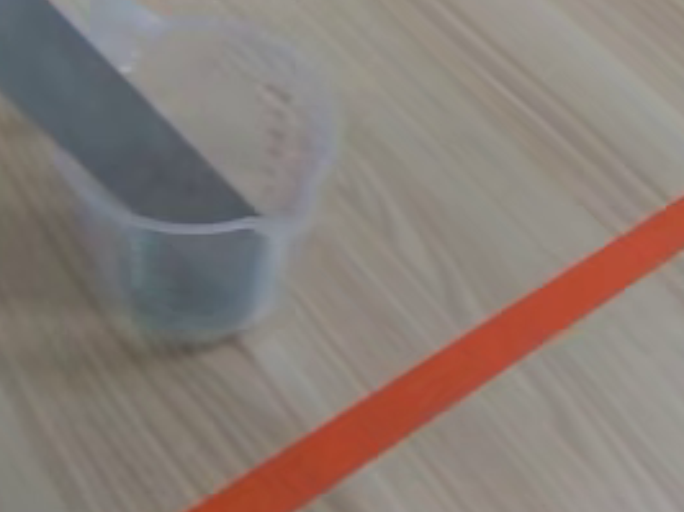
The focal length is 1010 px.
### For this image, determine the depth of pixel (381, 402). Use cm. Tell me briefly.
Estimated at 37.4cm.

### Roughly how far is pixel (405, 258) from pixel (551, 433) in the actual scene? Use cm. Tell me briefly.
Straight line: 8.9cm.

### Compute the depth of pixel (405, 258) in camera coordinates. Use cm. Answer in a sentence.
I'd estimate 41.1cm.

### What's the straight distance from pixel (279, 158) over to pixel (608, 312)? Use cm. Tell me briefly.
Straight line: 14.6cm.

### Compute the norm of the vector from pixel (381, 402) to pixel (574, 428). Use cm. Tell me briefly.
Around 7.2cm.

### Quick one: depth of pixel (551, 433)? Use cm. Tell me briefly.
Roughly 37.4cm.

